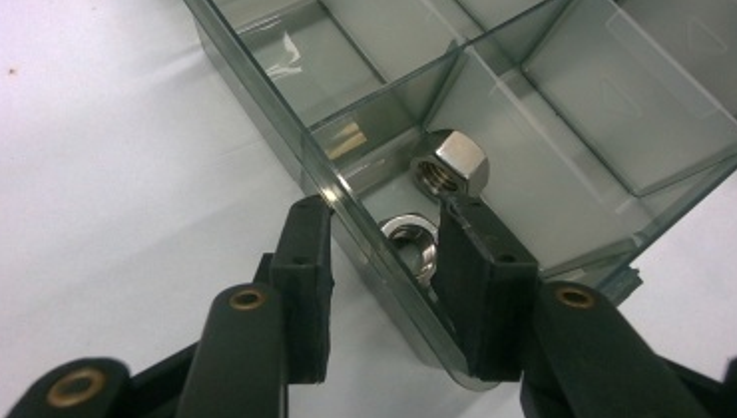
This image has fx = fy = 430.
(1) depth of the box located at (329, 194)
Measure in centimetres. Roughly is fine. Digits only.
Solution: 9
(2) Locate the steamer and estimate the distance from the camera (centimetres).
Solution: not in view
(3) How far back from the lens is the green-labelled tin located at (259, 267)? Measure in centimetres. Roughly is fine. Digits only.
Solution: not in view
